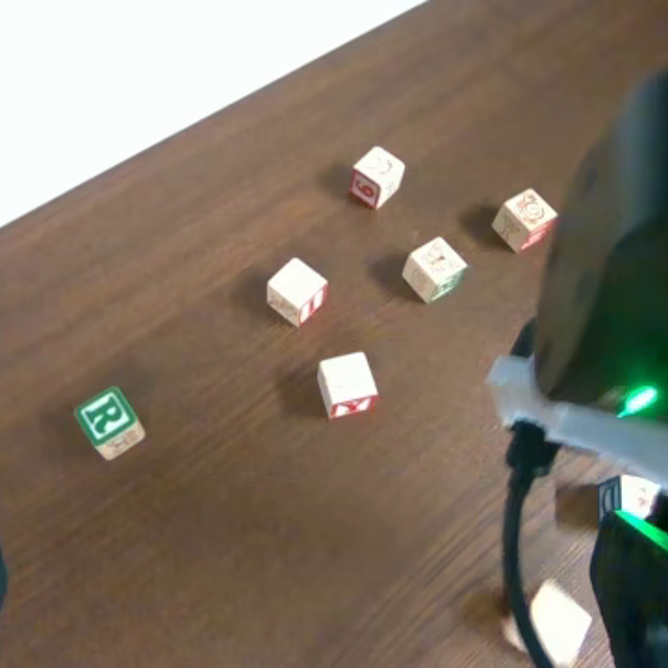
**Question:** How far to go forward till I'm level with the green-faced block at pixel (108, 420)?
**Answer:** Roughly 0.239 m ahead of the tips.

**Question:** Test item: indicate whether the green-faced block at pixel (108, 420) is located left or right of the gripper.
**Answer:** Left, I think.

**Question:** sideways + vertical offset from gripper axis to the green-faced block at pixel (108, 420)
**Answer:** It's 0.119 m left and 0.138 m down in the gripper's frame.

